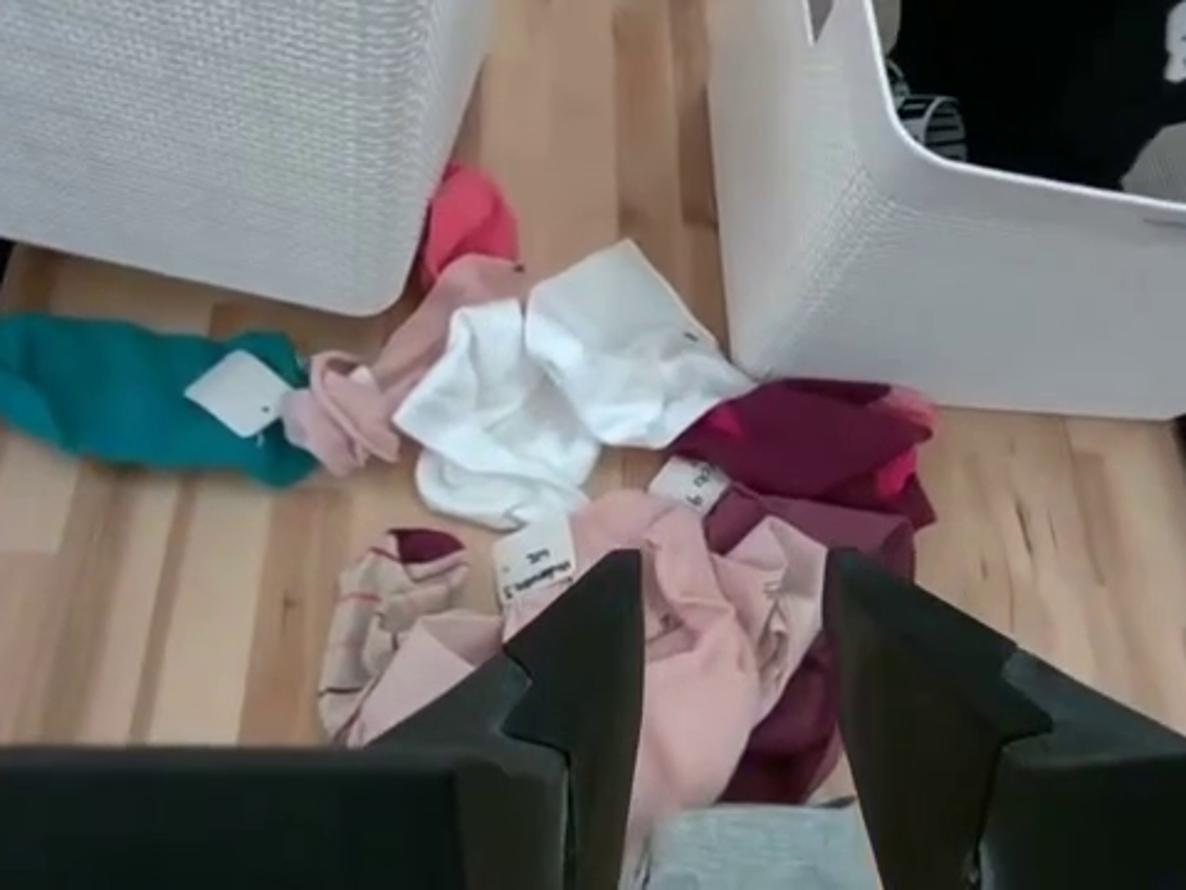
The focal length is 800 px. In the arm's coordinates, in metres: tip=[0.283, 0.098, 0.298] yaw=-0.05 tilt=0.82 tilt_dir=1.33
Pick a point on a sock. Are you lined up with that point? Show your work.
Sock: at (401, 582)
Going straight down, the gripper lands at: (540, 757)
Error right in the picture: about -0.072 m
Error up in the picture: about 0.073 m
Picture right, in the arm's axes = (cos(yaw), sin(yaw)) = (cos(-0.05), sin(-0.05)) = (0.999, -0.050)
Picture up, in the arm's axes = (-sin(yaw), cos(yaw)) = (0.050, 0.999)
Move = error right * picture right + error up * picture up = -0.072 * (0.999, -0.050) + 0.073 * (0.050, 0.999) = (-0.068, 0.077) m
Target = tip + move = (0.283, 0.098) + (-0.068, 0.077) = (0.215, 0.175) m
Distance to move = sqrt((-0.068)^2 + 0.077^2) = 0.103 m
Lined up (within 0.02 m)? 0.103 >= 0.02, so no
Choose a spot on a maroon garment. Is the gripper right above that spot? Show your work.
Maroon garment: at (791, 752)
Going straight down, the gripper lands at: (540, 757)
Error right in the picture: about 0.115 m
Error up in the picture: about 0.003 m
Picture right, in the arm's axes = (cos(yaw), sin(yaw)) = (cos(-0.05), sin(-0.05)) = (0.999, -0.050)
Picture up, in the arm's axes = (-sin(yaw), cos(yaw)) = (0.050, 0.999)
Move = error right * picture right + error up * picture up = 0.115 * (0.999, -0.050) + 0.003 * (0.050, 0.999) = (0.115, -0.003) m
Target = tip + move = (0.283, 0.098) + (0.115, -0.003) = (0.398, 0.095) m
Distance to move = sqrt(0.115^2 + (-0.003)^2) = 0.115 m
Lined up (within 0.02 m)? 0.115 >= 0.02, so no
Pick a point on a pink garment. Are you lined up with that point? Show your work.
Pink garment: at (334, 411)
Going straight down, the gripper lands at: (540, 757)
Error right in the picture: about -0.108 m
Error up in the picture: about 0.142 m
Picture right, in the arm's axes = (cos(yaw), sin(yaw)) = (cos(-0.05), sin(-0.05)) = (0.999, -0.050)
Picture up, in the arm's axes = (-sin(yaw), cos(yaw)) = (0.050, 0.999)
Move = error right * picture right + error up * picture up = -0.108 * (0.999, -0.050) + 0.142 * (0.050, 0.999) = (-0.101, 0.147) m
Target = tip + move = (0.283, 0.098) + (-0.101, 0.147) = (0.182, 0.245) m
Distance to move = sqrt((-0.101)^2 + 0.147^2) = 0.178 m
Lined up (within 0.02 m)? 0.178 >= 0.02, so no
